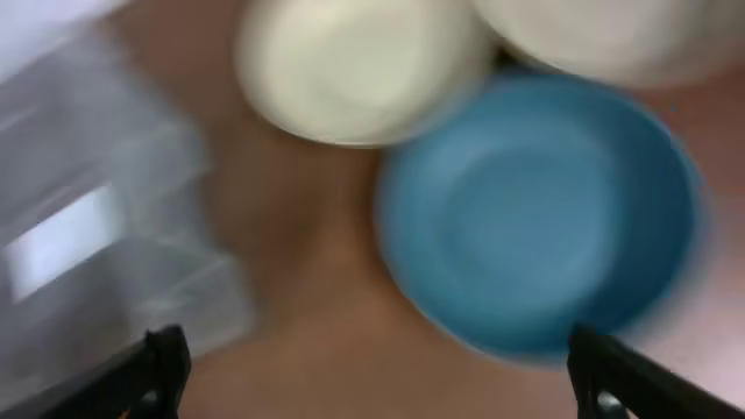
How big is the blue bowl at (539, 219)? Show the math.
Physical size ≈ 21.4 cm
Opposite edges: (414, 304), (665, 128)
Apparent size = sqrt((665 - 414)^2 + (304 - 128)^2) = 307 px
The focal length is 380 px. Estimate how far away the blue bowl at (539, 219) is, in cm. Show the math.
Depth = focal length * physical size / apparent size = 380 * 21.4 / 307 = 26.5 cm
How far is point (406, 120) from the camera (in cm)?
34.1
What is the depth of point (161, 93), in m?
0.42
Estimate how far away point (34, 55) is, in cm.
49.5
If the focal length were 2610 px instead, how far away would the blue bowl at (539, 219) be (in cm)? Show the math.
Depth = focal length * physical size / apparent size = 2610 * 21.4 / 307 = 181.9 cm
